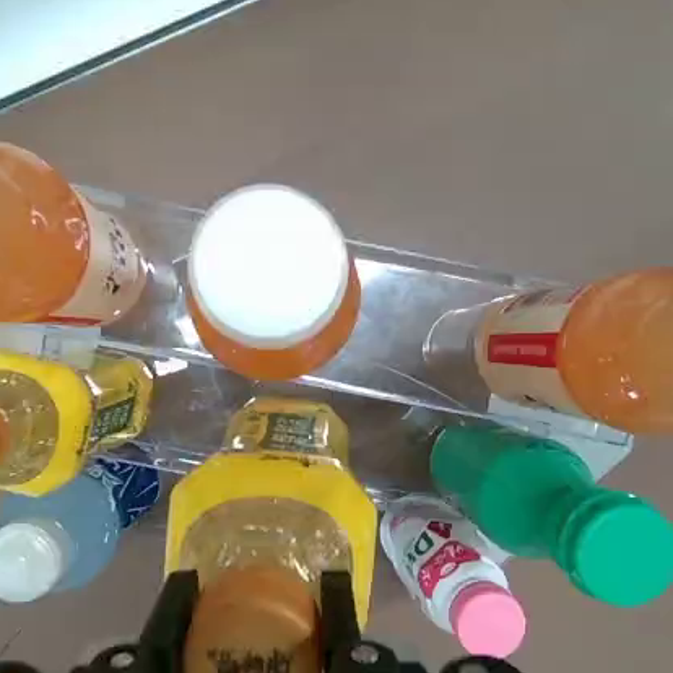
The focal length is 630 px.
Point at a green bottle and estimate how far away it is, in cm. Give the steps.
Pixel: (521, 486)
Edges: (525, 554), (584, 465)
Apparent size = √((584 - 525)² + (554 - 465)²) = 107 px
Actual size ≈ 5.4 cm
Depth = focal length · actual size / apparent size = 630 · 5.4 / 107 = 31.8 cm
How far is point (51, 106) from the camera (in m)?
0.52
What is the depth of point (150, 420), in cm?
48.4
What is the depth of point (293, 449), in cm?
20.5
